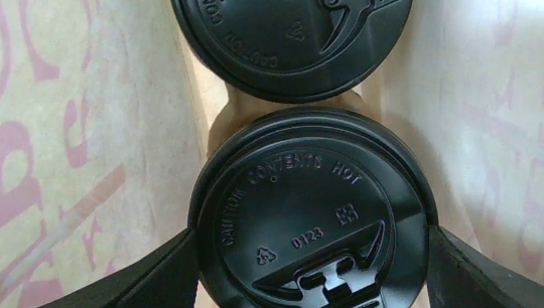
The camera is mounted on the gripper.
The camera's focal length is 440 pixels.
which one closer to camera, point (353, 251) or point (525, 287)? Reply in plain English.
It looks like point (525, 287) is nearer.
Q: distance between point (423, 261) and point (321, 241) (metres)? Reply in plain English.
Approximately 0.033 meters.
Where along the depth axis is point (504, 297), counting from the camera (metres)? Reply in plain English.
Roughly 0.081 meters from the viewpoint.
If you stretched a string from point (275, 171) straight to point (525, 287), how long would it be (metres)? Reply in plain English.
roughly 0.076 meters
Work out how far point (321, 241) is from the camera's viewpoint. I need it in metres. Reply in plain English.
That's 0.140 meters.
Give me the depth of point (423, 261). I need it in metres. Reply in plain English.
0.134 meters or so.
Looking at this photo, what's the depth of point (241, 282) (metres)? Reply in plain English.
Approximately 0.145 meters.
What's the distance to point (275, 171) from the camera position (metres)? Reply in plain English.
About 0.136 meters from the camera.
